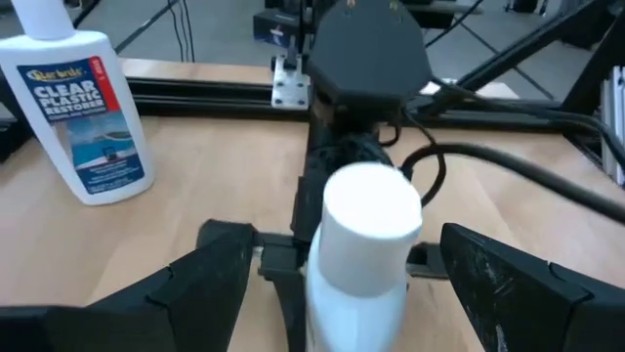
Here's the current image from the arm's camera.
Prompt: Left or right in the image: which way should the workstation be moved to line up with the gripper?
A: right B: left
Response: A

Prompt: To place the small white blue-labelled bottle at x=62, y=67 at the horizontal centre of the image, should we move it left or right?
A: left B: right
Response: B

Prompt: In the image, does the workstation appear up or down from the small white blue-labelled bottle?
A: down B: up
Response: A

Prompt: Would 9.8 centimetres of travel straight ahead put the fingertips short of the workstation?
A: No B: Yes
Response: B

